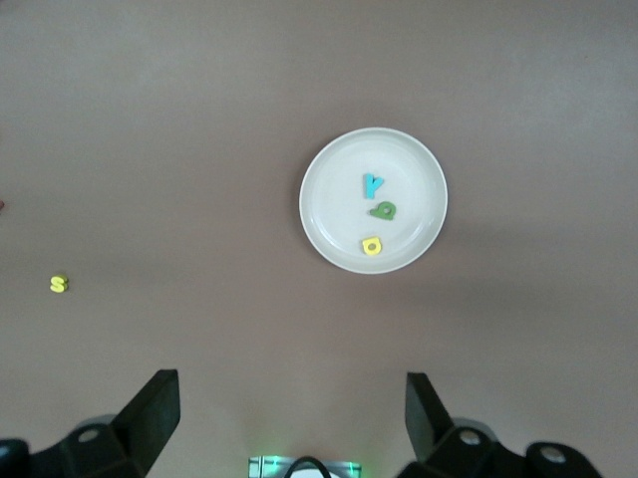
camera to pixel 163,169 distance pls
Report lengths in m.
Roughly 0.528 metres.
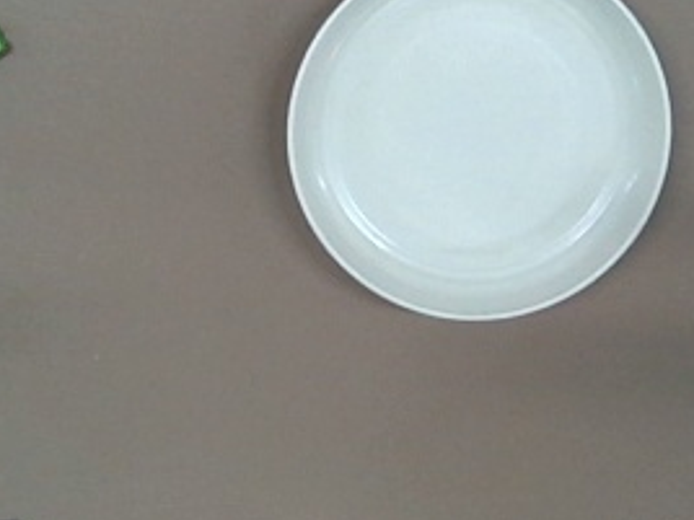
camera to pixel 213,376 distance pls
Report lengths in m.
Roughly 0.584 metres.
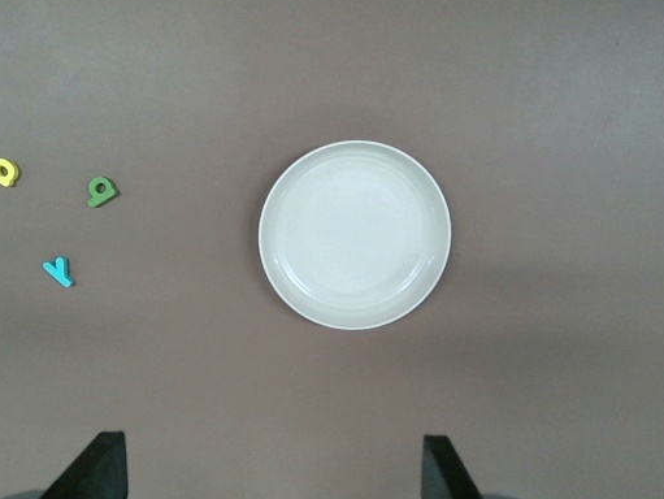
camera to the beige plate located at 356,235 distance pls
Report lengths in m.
Roughly 0.541 metres.
